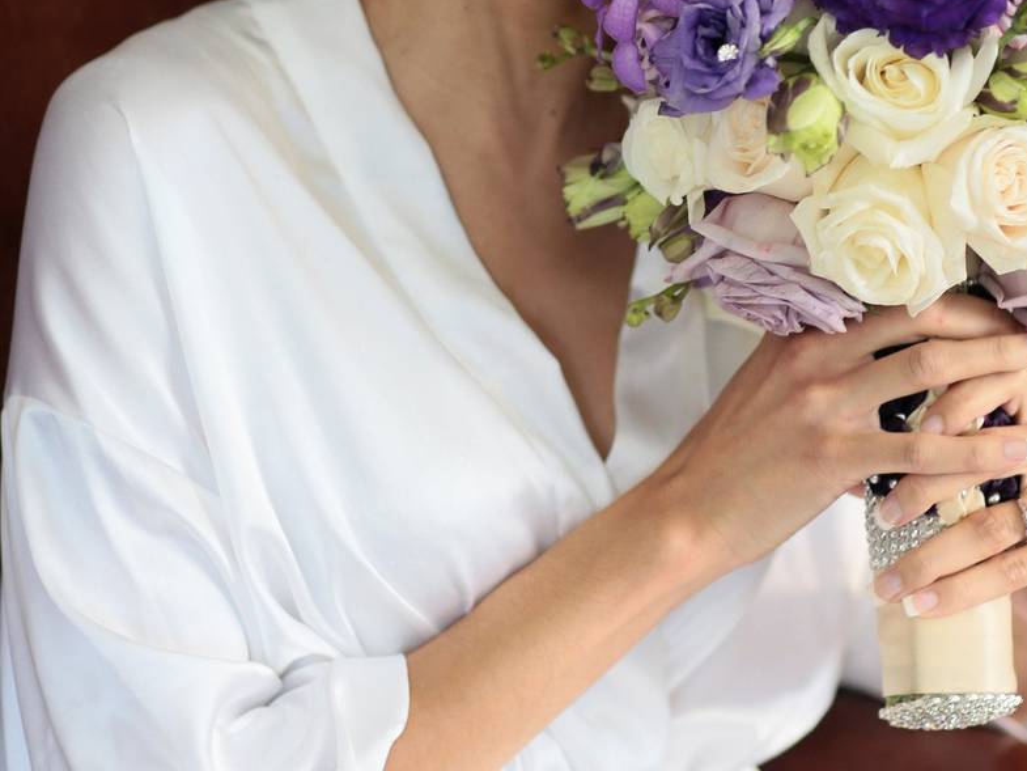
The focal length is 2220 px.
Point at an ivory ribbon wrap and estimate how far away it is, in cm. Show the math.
Position in the image: (951, 635)
Edges: (936, 394), (946, 693)
Apparent span = √((946 - 936)² + (693 - 394)²) = 299 px
Real span ≈ 12.5 cm
Depth = focal length × real span / apparent span = 2220 × 12.5 / 299 = 92.8 cm
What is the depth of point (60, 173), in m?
0.921
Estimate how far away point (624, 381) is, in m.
1.046
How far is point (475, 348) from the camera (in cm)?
99.8
